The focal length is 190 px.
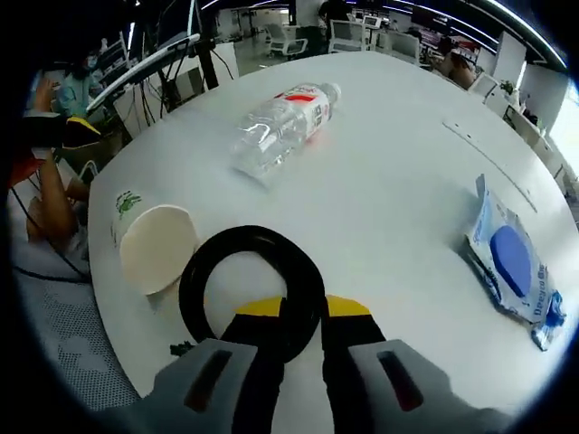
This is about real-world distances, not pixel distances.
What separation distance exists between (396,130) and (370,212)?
15.4 cm

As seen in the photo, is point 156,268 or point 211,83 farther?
point 211,83

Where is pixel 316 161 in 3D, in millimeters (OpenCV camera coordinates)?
(18, -52, 193)

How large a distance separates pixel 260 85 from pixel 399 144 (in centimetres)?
29.7

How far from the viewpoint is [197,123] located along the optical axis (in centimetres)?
25.9

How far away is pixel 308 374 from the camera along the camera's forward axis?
0.09m

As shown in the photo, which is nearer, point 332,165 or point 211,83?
point 332,165

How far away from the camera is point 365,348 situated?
2.12 inches

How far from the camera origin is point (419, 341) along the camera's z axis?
96 mm

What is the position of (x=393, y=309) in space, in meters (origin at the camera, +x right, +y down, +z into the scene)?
(0.069, 0.072, 0.113)

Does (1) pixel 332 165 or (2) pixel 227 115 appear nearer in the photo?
(1) pixel 332 165

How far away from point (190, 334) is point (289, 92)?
9.58 inches

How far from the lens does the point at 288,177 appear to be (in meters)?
0.18

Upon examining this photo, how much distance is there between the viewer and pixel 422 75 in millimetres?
463

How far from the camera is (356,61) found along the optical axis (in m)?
0.47

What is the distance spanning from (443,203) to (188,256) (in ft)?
0.81

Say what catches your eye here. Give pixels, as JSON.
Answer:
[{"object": "coiled black cable", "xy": [194, 280]}, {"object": "blue packet", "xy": [508, 262]}]

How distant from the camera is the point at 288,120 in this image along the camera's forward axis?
0.16 meters
